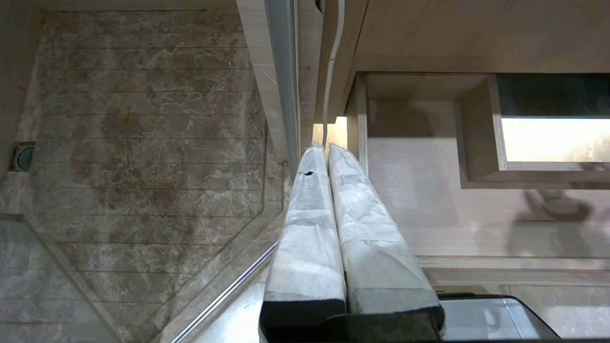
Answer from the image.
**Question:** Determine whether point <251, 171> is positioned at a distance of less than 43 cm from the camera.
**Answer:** no

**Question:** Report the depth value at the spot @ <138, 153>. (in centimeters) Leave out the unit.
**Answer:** 100.9

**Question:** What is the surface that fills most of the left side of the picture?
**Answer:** Brown stone-look tiles

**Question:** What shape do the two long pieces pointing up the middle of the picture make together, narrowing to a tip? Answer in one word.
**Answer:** Triangle

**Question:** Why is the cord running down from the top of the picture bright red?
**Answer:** The cord isn't red; it is a pale, whitish colour.

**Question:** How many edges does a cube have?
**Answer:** A cube has twelve edges.

